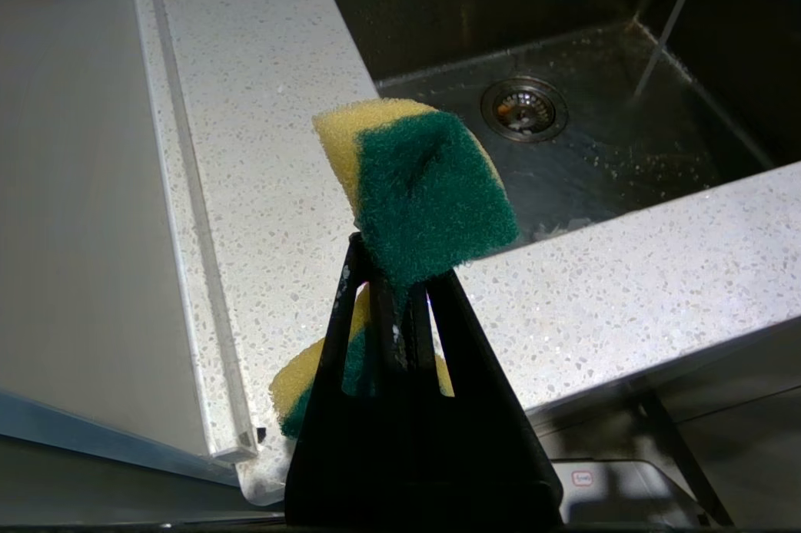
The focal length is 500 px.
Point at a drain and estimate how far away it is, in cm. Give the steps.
Position in the image: (523, 109)
Edge pixels: (481, 109), (566, 109)
Size in pixels = 566 - 481 = 85 px
Real size ~ 11.4 cm
Depth = focal length * real size / size in pixels = 500 * 11.4 / 85 = 67.1 cm
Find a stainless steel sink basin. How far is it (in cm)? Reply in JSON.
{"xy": [520, 54], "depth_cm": 71.5}
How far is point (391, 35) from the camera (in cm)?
64.2
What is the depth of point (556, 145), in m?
0.649
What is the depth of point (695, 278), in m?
0.324
